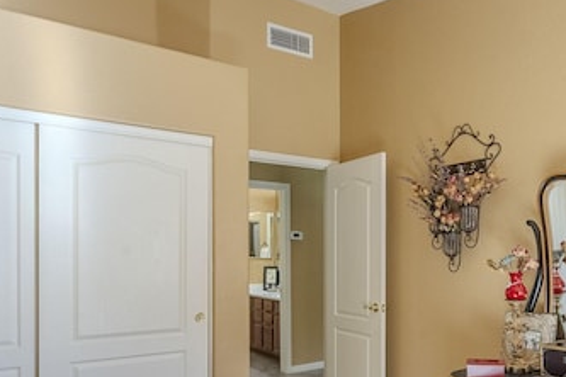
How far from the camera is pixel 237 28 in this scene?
4238 millimetres

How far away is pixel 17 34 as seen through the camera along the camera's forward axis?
10.6ft

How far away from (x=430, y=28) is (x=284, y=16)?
1.19 meters

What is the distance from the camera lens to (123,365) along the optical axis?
3.37m

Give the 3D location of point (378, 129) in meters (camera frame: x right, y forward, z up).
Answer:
(0.75, 4.24, 0.45)

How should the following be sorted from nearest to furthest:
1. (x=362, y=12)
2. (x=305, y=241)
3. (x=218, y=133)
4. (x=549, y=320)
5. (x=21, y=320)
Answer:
(x=549, y=320), (x=21, y=320), (x=218, y=133), (x=362, y=12), (x=305, y=241)

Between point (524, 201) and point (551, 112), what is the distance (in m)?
0.53

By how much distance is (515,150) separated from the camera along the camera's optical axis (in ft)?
10.4

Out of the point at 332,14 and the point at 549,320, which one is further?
the point at 332,14

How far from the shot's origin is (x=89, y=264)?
3333 millimetres

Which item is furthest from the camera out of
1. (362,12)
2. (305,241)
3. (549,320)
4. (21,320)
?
(305,241)

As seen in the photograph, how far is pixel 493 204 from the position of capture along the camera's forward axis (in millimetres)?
3267

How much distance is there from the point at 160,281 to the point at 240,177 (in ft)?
2.86

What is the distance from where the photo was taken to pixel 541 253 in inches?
112

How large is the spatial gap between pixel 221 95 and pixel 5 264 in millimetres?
1619

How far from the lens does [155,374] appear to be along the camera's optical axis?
3.44 m

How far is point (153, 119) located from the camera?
3554 mm

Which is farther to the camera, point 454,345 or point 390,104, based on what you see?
point 390,104

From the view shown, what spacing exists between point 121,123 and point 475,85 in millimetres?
2205

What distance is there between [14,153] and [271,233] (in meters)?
4.64

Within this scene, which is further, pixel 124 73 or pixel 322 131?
pixel 322 131

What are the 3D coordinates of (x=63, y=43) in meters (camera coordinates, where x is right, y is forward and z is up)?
(-1.19, 3.35, 0.79)

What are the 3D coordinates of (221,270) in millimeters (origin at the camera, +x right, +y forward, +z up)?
(-394, 3708, -559)
